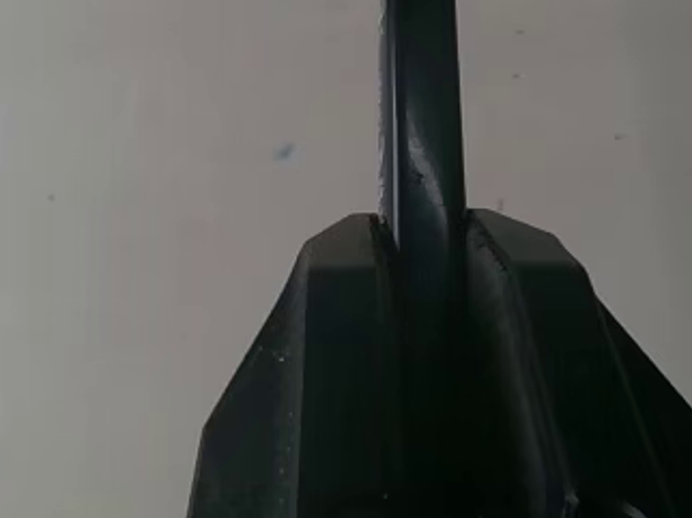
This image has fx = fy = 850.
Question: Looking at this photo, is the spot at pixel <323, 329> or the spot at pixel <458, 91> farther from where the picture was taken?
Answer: the spot at pixel <458, 91>

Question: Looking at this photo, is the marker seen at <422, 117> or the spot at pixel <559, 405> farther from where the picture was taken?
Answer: the marker seen at <422, 117>

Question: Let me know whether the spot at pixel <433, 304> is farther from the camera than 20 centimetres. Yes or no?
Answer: no

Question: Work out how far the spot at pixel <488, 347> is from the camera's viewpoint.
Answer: approx. 7.8 centimetres

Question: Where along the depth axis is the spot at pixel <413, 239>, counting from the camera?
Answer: approx. 8.9 centimetres

